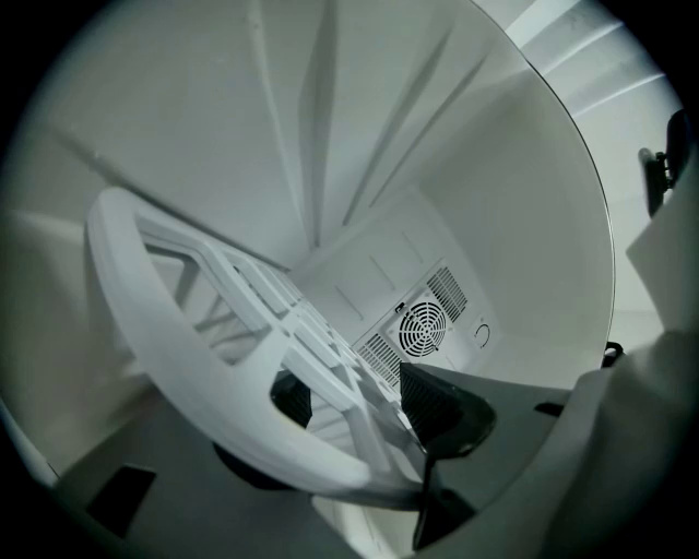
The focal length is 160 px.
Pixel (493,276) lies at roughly 215 mm from the camera.
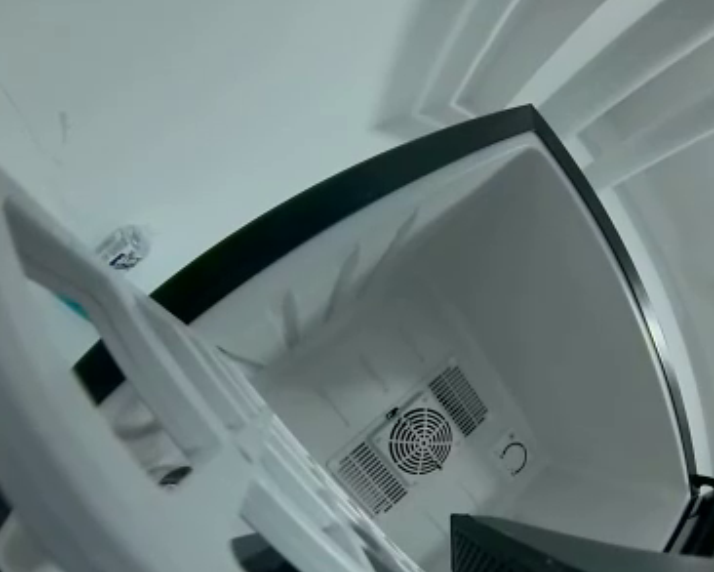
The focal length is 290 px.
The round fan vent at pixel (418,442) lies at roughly 302 mm from the camera.
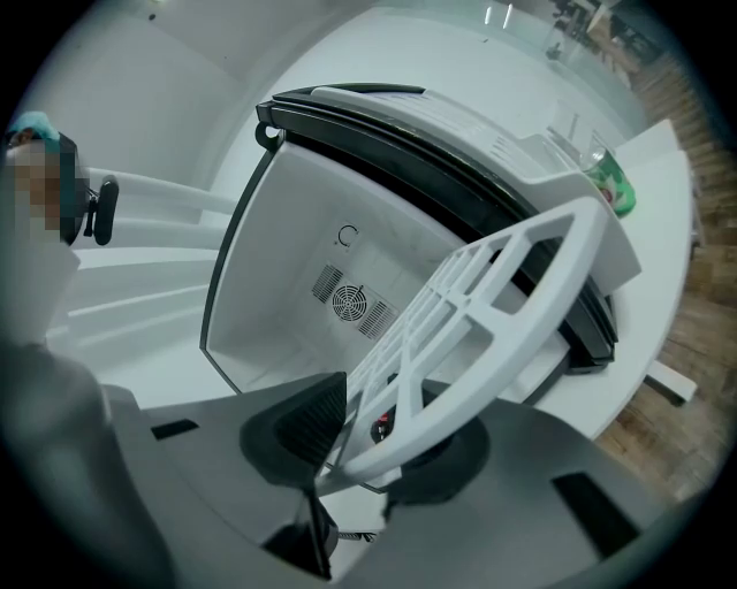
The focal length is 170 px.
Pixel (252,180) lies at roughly 177 mm from the camera.
